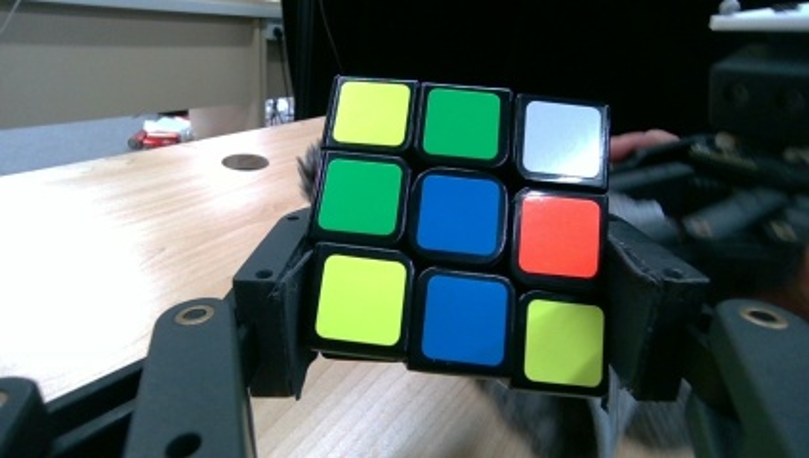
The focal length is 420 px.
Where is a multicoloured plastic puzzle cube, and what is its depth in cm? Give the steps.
Pixel: (458, 224)
Edges: (312, 222), (601, 246)
Size in the image = √((601 - 312)² + (246 - 222)²) = 290 px
Actual size ≈ 6.3 cm
Depth = focal length · actual size / size in the image = 420 · 6.3 / 290 = 9.1 cm
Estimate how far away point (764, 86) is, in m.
0.153
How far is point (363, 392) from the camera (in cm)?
21.9
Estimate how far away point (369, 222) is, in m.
0.091
